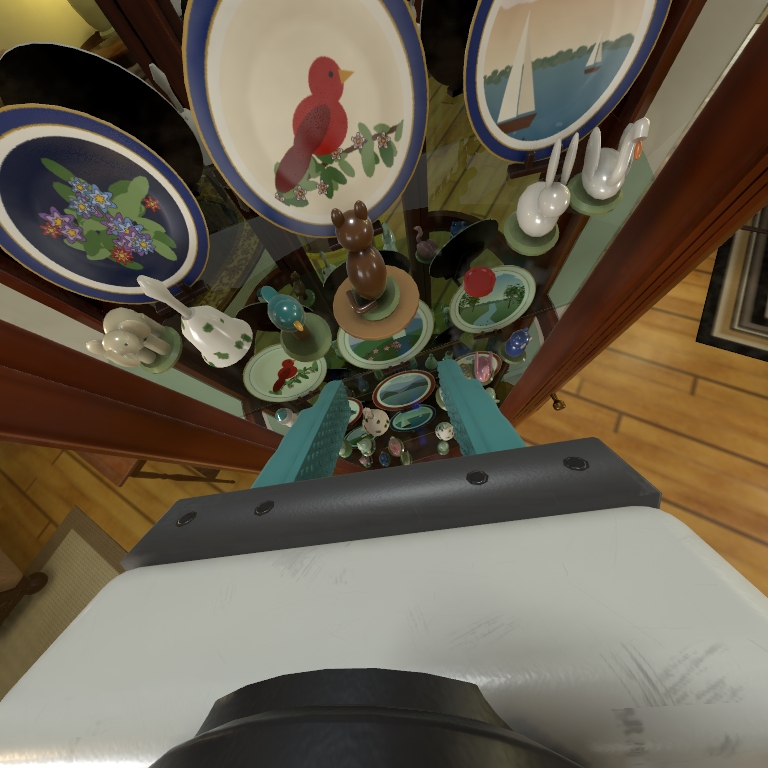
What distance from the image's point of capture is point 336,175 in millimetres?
301

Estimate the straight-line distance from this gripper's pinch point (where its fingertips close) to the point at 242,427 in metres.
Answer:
0.157

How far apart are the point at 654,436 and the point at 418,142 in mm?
1562

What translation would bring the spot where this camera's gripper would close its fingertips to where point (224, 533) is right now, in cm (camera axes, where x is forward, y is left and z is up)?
(-11.9, 4.1, -3.1)

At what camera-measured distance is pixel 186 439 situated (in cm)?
17.5

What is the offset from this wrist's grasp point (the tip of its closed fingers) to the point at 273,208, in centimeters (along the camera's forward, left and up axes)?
(11.8, 11.8, 18.2)

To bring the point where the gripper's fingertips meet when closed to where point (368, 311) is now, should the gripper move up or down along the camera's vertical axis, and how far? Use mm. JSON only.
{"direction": "up", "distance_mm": 72}

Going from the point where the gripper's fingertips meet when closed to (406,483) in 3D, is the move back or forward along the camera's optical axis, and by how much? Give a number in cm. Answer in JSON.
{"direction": "back", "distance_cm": 11.7}

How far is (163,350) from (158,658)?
34.6 cm

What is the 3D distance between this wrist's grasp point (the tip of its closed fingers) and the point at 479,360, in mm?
481

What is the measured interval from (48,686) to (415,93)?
1.237 ft

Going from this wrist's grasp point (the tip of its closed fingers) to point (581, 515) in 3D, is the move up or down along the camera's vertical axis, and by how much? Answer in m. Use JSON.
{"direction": "down", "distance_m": 0.020}

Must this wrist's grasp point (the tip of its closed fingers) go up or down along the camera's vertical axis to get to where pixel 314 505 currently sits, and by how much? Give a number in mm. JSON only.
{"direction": "down", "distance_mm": 25}

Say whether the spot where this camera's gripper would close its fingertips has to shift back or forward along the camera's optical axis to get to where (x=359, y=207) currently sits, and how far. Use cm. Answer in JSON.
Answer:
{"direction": "forward", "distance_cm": 3.1}

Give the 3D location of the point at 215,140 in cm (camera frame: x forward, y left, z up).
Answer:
(25.3, 14.3, 20.7)

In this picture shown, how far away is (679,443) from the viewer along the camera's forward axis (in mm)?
1246

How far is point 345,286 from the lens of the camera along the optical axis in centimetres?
31.5

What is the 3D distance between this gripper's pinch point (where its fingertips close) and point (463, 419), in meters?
0.079

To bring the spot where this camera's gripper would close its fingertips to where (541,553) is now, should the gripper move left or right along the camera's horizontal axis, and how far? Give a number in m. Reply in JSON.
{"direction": "right", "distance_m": 0.019}

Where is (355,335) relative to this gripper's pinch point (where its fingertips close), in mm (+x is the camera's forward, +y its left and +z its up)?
(106, 33, 50)
